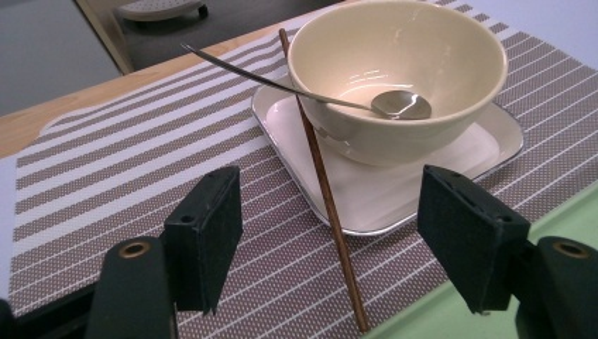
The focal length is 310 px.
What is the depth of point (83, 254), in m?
0.187
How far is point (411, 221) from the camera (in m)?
0.181
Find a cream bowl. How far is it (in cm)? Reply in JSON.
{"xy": [377, 47], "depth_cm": 22.2}
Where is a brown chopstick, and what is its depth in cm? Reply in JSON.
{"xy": [312, 141], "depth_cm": 19.7}
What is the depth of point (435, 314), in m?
0.150
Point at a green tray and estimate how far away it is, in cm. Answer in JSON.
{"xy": [439, 317], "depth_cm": 14.9}
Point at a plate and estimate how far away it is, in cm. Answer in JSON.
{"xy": [374, 191], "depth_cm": 19.6}
